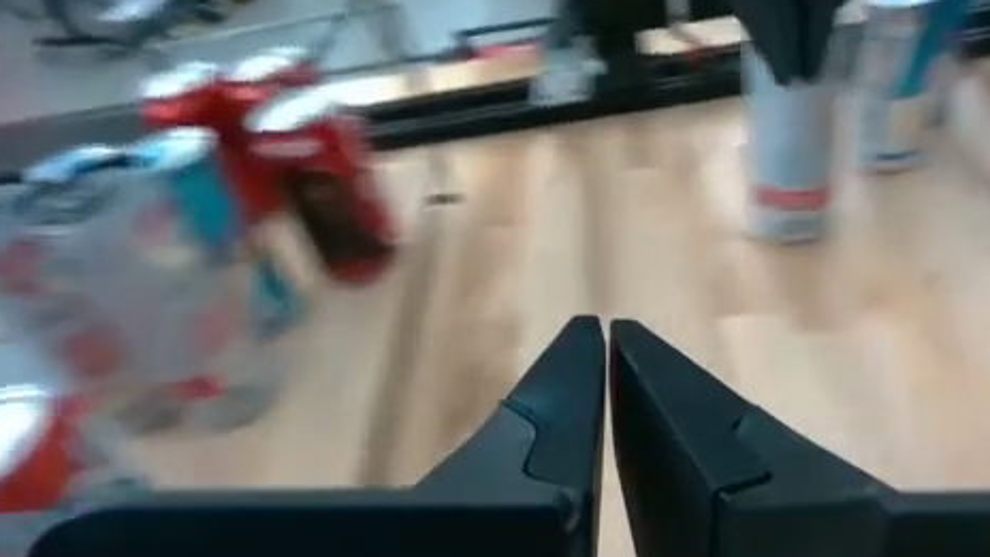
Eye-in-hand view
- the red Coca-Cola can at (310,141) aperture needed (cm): 6
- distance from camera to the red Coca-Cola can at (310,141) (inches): 16
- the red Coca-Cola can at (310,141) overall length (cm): 13
